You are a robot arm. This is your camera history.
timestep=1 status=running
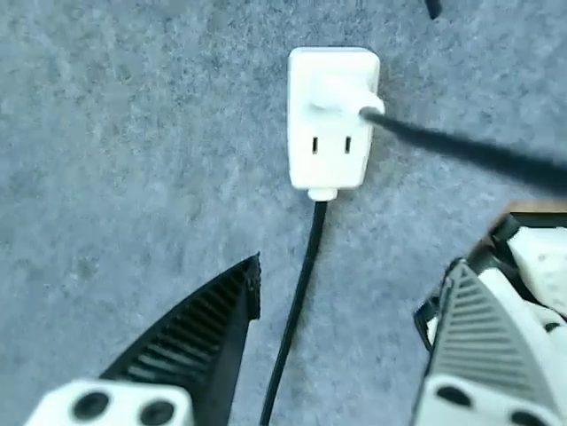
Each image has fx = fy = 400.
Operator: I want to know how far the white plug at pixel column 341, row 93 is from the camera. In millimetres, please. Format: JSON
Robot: {"estimate_mm": 135}
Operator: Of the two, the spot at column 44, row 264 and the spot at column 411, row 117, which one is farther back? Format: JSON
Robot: {"estimate": "spot at column 44, row 264"}
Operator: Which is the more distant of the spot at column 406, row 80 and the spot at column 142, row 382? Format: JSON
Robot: {"estimate": "spot at column 406, row 80"}
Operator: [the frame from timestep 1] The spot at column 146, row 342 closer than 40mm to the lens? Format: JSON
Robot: {"estimate": false}
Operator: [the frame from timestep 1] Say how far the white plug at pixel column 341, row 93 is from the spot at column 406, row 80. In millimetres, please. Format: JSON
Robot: {"estimate_mm": 43}
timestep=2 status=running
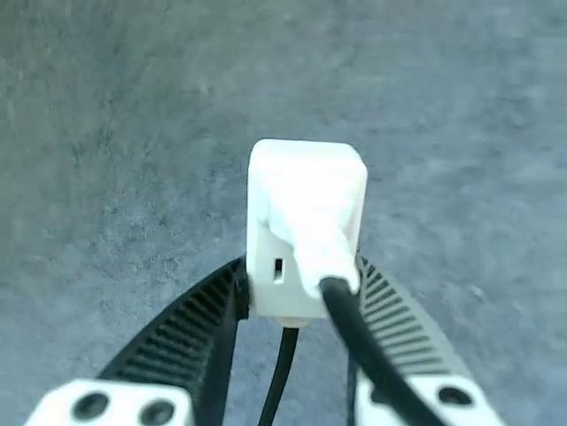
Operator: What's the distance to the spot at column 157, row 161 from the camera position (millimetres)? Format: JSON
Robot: {"estimate_mm": 256}
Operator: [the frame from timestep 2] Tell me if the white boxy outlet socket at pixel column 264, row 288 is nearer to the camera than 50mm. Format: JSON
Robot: {"estimate": false}
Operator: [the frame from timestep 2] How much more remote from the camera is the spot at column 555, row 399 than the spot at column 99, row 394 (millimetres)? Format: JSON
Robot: {"estimate_mm": 100}
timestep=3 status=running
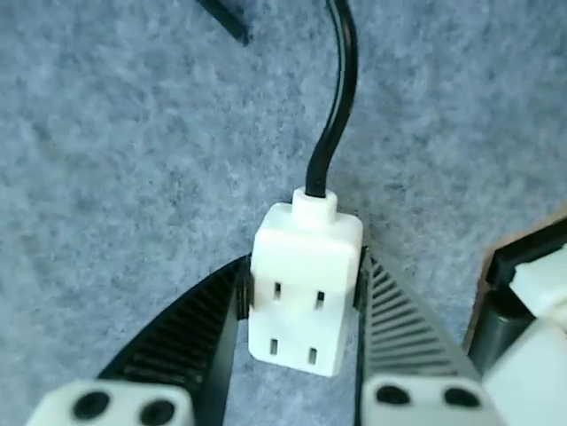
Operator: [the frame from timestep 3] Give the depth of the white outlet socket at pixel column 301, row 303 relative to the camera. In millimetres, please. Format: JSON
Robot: {"estimate_mm": 127}
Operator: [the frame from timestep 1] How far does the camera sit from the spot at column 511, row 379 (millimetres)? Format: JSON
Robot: {"estimate_mm": 80}
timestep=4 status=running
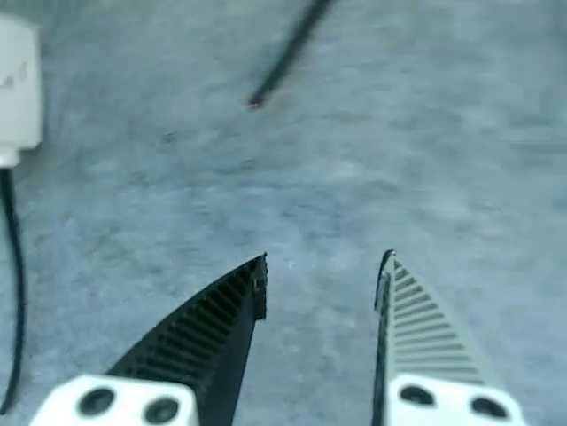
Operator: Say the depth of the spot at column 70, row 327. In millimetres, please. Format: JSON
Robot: {"estimate_mm": 192}
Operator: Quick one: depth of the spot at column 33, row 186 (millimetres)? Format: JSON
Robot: {"estimate_mm": 192}
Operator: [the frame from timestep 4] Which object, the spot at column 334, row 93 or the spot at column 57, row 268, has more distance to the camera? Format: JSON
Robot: {"estimate": "spot at column 57, row 268"}
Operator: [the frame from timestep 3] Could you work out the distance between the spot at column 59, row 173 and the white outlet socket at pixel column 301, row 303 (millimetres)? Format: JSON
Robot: {"estimate_mm": 83}
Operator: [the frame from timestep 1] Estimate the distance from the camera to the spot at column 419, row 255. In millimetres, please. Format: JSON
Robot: {"estimate_mm": 191}
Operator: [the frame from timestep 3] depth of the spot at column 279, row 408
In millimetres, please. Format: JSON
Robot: {"estimate_mm": 164}
